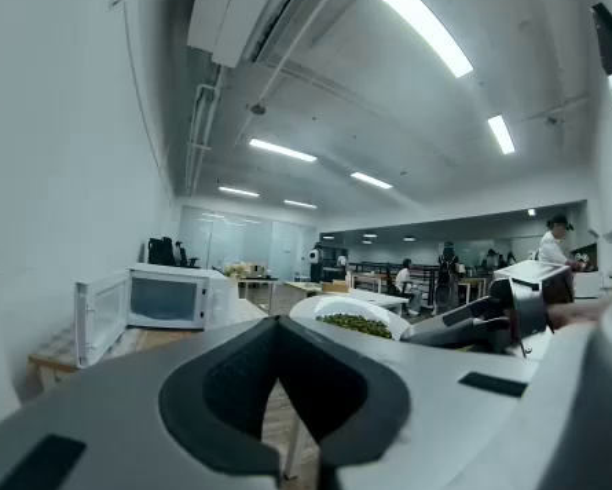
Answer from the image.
depth to the microwave at (x=167, y=296) - 0.76m.
deeper of the spot at (x=245, y=207) and the spot at (x=444, y=285) - The spot at (x=245, y=207).
the spot at (x=106, y=333) camera range - 0.46m.
est. distance the microwave at (x=167, y=296) to the spot at (x=143, y=285) - 0.11m.
distance camera to the spot at (x=268, y=259) - 5.52m.
the spot at (x=268, y=259) / the spot at (x=106, y=333) distance - 5.08m.
the spot at (x=288, y=98) depth (from camera) - 2.76m.
farther target (the spot at (x=433, y=203), the spot at (x=143, y=285)) - The spot at (x=433, y=203).
